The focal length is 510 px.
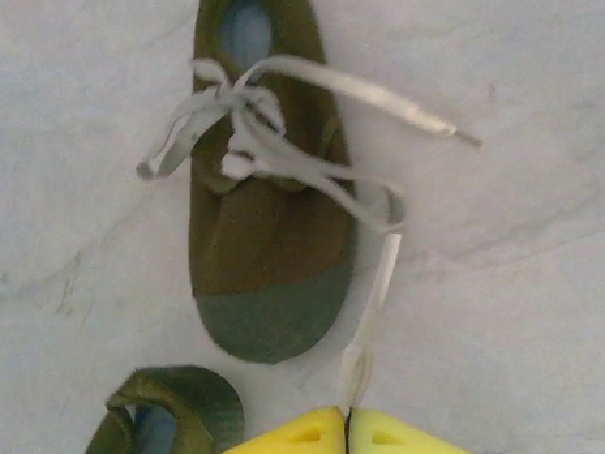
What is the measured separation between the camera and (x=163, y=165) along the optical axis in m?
0.320

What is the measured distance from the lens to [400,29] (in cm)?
34.0

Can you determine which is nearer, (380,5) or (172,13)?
(380,5)

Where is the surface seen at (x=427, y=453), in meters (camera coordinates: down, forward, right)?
(0.033, 0.071, 0.018)

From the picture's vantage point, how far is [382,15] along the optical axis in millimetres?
348

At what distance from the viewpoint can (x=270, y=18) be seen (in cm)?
32.8

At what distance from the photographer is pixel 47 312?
1.196 ft

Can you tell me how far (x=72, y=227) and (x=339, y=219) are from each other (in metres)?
0.212

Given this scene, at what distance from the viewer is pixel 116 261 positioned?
1.175 ft

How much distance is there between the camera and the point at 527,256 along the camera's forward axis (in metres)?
0.273

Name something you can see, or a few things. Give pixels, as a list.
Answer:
- lace (378,282)

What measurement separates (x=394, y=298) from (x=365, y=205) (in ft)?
0.195

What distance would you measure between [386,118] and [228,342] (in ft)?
0.550

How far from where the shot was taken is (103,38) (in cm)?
42.5

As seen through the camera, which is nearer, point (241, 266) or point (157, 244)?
point (241, 266)

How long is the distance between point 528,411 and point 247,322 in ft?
0.502

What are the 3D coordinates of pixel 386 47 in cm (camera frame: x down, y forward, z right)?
(-11.9, 33.9, 5.6)

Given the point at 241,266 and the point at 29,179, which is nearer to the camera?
the point at 241,266
